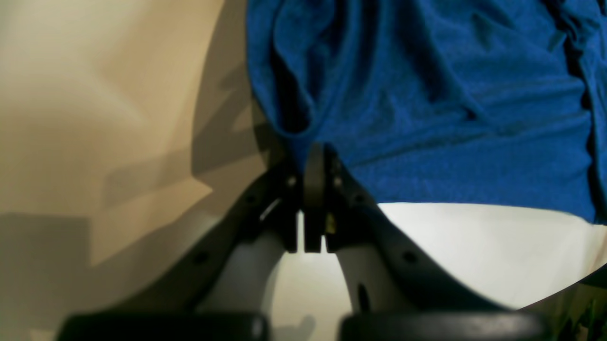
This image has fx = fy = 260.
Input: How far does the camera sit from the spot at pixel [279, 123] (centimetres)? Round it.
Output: 13 cm.
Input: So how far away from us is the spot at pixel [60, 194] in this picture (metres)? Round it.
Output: 0.10 m.
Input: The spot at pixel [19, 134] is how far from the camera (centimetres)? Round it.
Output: 9 cm.
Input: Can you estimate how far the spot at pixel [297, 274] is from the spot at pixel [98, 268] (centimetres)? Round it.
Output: 9 cm.
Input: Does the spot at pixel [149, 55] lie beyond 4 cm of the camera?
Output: Yes.
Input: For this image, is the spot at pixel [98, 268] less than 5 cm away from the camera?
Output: No.
